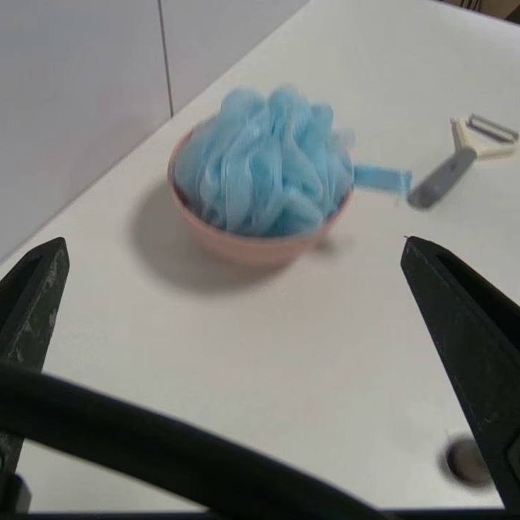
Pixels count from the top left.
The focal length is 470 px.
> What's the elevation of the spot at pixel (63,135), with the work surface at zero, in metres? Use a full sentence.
Measured up from the work surface, the spot at pixel (63,135) is at 0.074 m.
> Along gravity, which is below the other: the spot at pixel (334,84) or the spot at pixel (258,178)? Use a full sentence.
Of the spot at pixel (334,84) and the spot at pixel (258,178), the spot at pixel (334,84) is lower.
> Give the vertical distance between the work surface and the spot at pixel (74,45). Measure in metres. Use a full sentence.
Relative to the work surface, the height of the spot at pixel (74,45) is 0.141 m.
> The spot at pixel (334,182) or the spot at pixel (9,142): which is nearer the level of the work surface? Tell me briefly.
The one that's lower is the spot at pixel (334,182).
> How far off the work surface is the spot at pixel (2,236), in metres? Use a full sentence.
Measured up from the work surface, the spot at pixel (2,236) is at 0.026 m.
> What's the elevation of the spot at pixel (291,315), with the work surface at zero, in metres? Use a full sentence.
The spot at pixel (291,315) is 0.000 m above the work surface.
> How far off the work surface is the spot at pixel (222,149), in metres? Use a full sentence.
Measured up from the work surface, the spot at pixel (222,149) is at 0.112 m.
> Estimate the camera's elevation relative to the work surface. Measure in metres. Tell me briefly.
The lens's height over the work surface is 0.352 m.
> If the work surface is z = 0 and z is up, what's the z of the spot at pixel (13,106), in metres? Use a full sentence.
The spot at pixel (13,106) is 0.127 m above the work surface.
